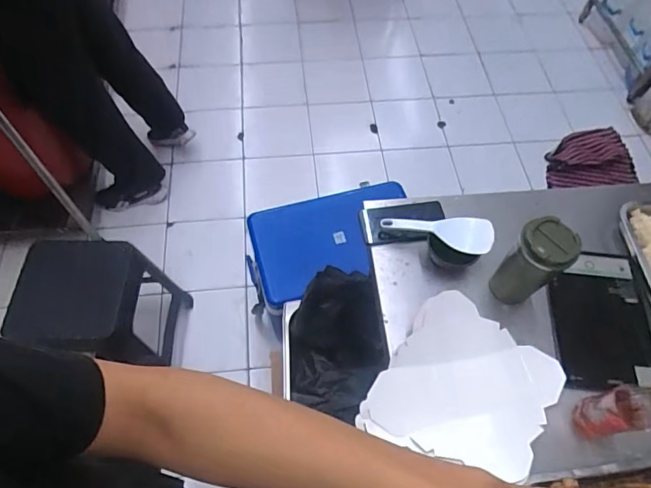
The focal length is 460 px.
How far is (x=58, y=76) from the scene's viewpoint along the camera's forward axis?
4.614ft

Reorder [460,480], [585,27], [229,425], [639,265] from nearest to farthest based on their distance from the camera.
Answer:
1. [460,480]
2. [229,425]
3. [639,265]
4. [585,27]

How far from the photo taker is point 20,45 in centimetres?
135.0

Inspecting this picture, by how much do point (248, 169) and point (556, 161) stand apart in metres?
1.294

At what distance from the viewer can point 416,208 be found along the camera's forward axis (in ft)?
2.904

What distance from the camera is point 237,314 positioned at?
1.653m

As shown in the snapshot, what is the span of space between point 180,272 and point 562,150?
1632 mm

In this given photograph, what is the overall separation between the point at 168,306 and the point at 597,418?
1314 millimetres

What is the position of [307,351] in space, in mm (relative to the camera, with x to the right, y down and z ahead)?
(-42, 254, 1094)

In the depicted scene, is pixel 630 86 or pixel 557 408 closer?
pixel 557 408

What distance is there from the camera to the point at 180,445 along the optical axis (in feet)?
1.103

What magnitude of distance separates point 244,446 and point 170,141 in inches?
64.44

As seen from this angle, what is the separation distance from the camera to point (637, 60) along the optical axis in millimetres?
2092

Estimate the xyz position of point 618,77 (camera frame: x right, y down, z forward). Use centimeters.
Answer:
(136.6, -77.6, 216.2)

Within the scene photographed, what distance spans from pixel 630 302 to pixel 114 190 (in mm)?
1559

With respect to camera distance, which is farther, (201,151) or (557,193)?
(201,151)

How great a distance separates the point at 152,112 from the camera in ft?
5.615

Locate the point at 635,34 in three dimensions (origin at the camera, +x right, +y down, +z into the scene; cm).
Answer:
(138.6, -94.0, 207.3)

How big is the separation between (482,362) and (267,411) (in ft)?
1.693

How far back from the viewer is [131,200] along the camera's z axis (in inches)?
66.19

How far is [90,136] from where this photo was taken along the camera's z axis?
153.3cm

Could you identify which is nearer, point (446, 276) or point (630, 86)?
point (446, 276)

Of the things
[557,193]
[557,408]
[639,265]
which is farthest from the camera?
[557,193]
